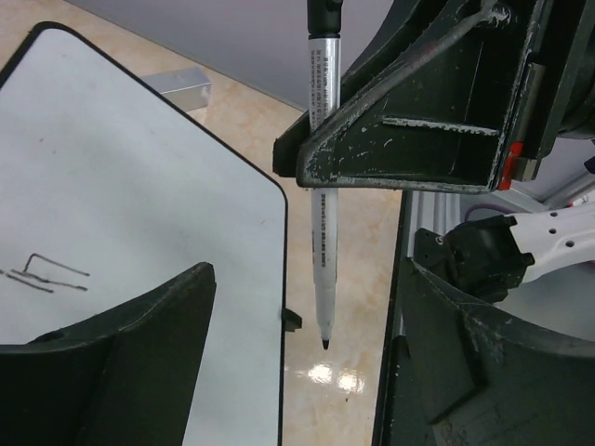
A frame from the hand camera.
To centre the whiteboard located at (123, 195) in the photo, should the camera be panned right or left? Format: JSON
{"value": "left"}
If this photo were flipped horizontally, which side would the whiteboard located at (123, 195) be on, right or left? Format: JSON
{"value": "right"}
